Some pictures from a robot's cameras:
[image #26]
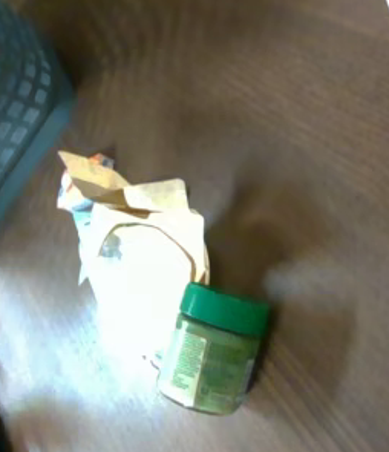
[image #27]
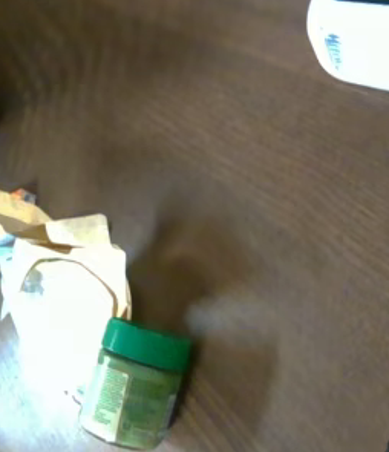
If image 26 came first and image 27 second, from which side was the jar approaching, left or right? right
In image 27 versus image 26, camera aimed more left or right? right
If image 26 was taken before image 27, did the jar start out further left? no
